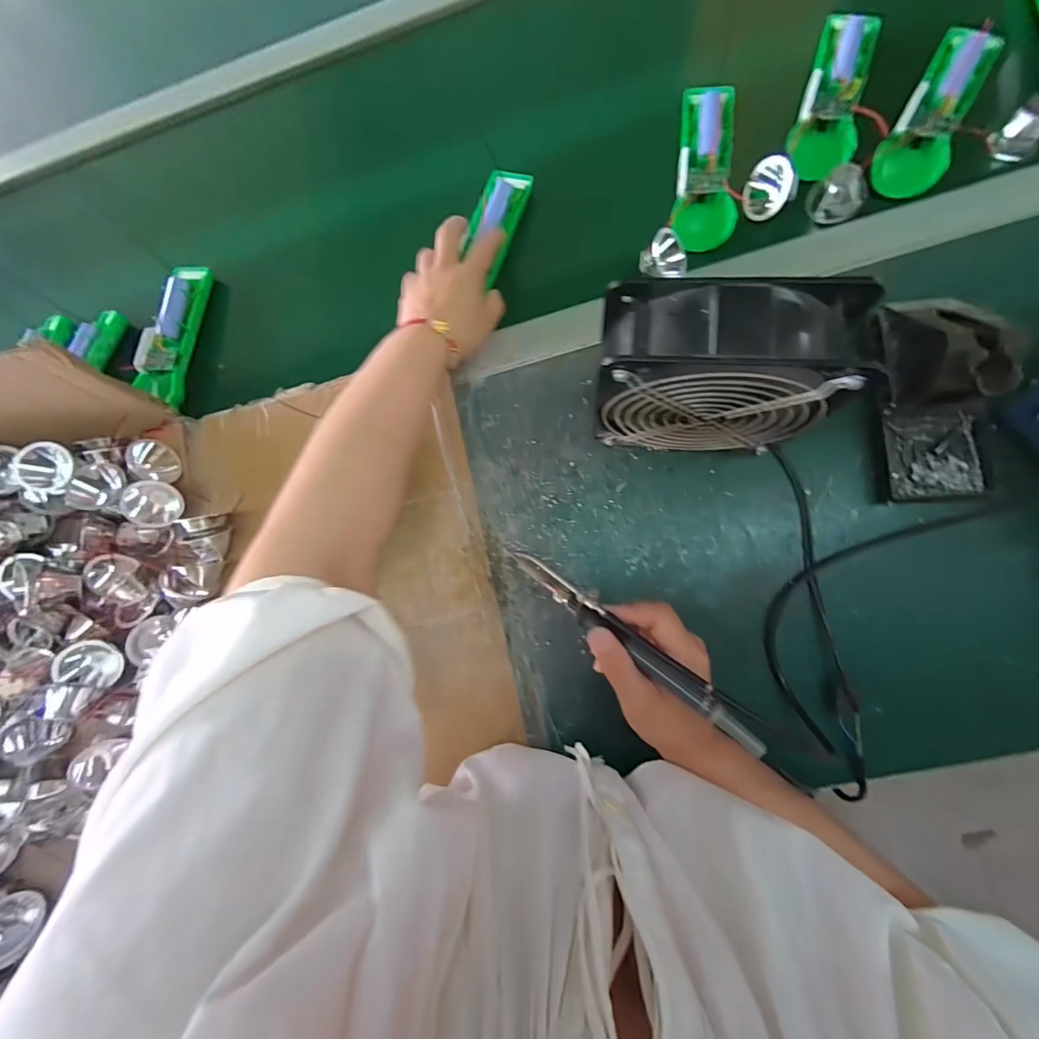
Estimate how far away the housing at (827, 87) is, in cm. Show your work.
Edge pixels: (863, 14), (808, 183)
Physical size ≈ 15.7 cm
Apparent size = √((863 − 808)² + (183 − 14)²) = 178 px
Focal length ≈ 440 px
Depth = focal length × physical size ÷ apparent size = 440 × 15.7 ÷ 178 = 38.8 cm
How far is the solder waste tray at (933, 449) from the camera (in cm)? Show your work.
Edge pixels: (882, 454), (981, 454)
Physical size ≈ 8.0 cm
Apparent size = 981 − 882 = 99 px
Depth = focal length × physical size ÷ apparent size = 440 × 8.0 ÷ 99 = 35.6 cm
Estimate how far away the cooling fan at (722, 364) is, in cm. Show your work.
Edge pixels: (598, 371), (882, 369)
Physical size ≈ 19.9 cm
Apparent size = √((882 − 598)² + (371 − 369)²) = 284 px
Depth = focal length × physical size ÷ apparent size = 440 × 19.9 ÷ 284 = 30.8 cm
